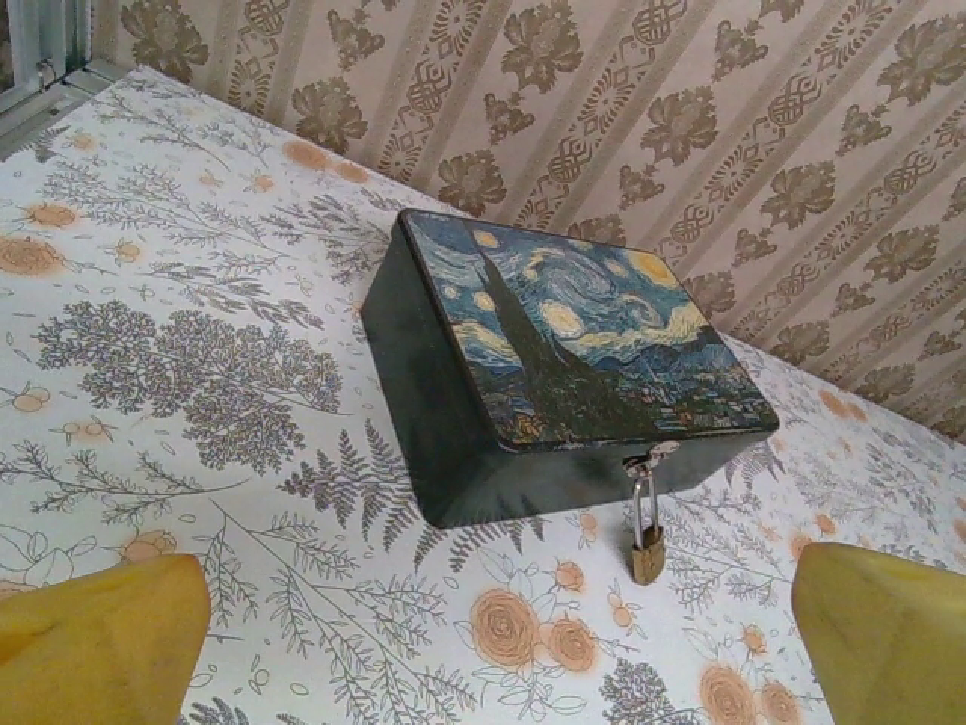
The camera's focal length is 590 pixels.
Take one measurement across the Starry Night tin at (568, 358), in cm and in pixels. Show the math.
True size: about 18.7 cm
Edges: (547, 235), (593, 503)
Apparent size = sqrt((593 - 547)^2 + (503 - 235)^2) = 272 px
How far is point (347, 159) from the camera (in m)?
0.554
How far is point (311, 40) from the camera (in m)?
0.485
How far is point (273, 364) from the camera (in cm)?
35.1
